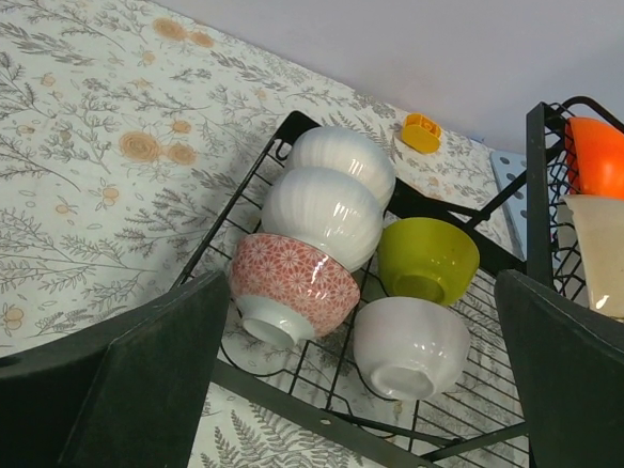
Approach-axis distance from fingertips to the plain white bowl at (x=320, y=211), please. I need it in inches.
~7 in
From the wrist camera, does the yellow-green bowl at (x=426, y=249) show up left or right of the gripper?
right
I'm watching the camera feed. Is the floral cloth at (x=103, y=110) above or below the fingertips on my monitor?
above
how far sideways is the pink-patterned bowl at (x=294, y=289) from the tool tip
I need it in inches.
left: 2 in
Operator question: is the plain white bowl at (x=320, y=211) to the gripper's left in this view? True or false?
true
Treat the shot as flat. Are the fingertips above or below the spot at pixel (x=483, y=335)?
above
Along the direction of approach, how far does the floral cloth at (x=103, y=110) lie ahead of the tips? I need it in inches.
~12 in
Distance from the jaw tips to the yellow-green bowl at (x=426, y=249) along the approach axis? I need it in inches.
~8 in
